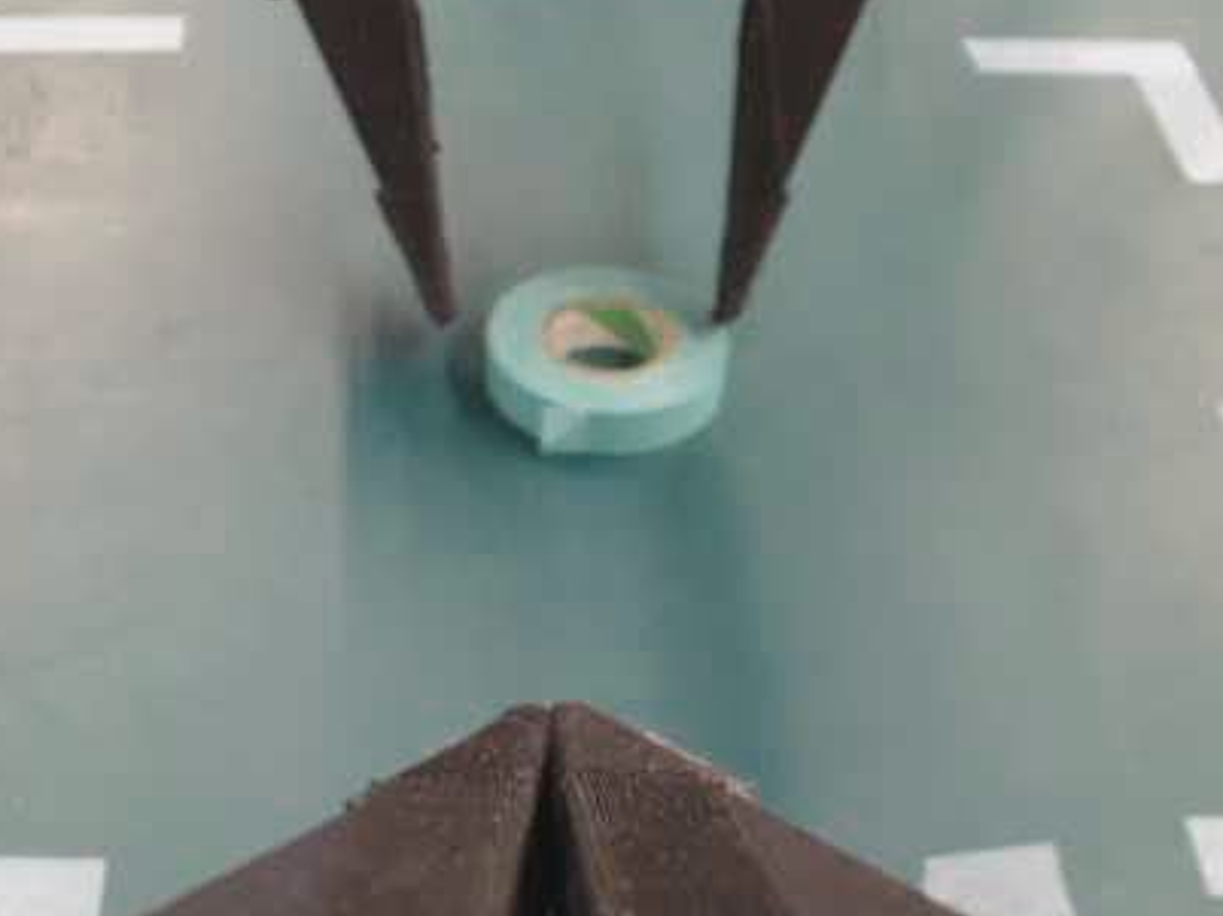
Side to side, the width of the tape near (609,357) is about 5.2 cm.
